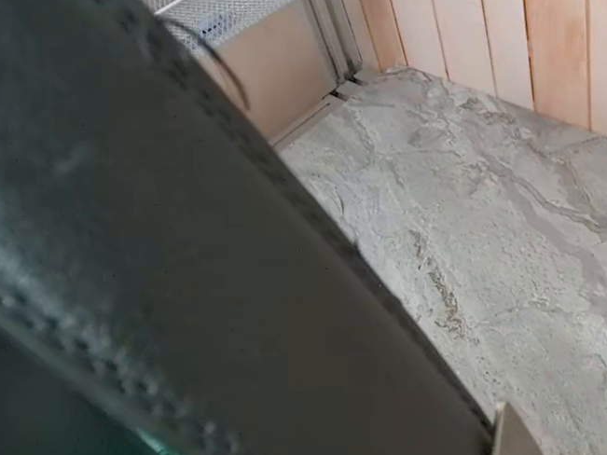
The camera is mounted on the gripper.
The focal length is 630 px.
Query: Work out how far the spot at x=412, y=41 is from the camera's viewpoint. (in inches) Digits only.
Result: 27.9
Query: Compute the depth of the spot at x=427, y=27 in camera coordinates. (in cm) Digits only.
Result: 67.8
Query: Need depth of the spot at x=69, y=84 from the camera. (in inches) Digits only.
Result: 2.9
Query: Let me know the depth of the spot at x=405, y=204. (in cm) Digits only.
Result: 57.6
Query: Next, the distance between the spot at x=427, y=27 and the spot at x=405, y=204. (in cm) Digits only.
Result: 21.1
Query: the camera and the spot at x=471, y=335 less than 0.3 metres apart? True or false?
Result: False
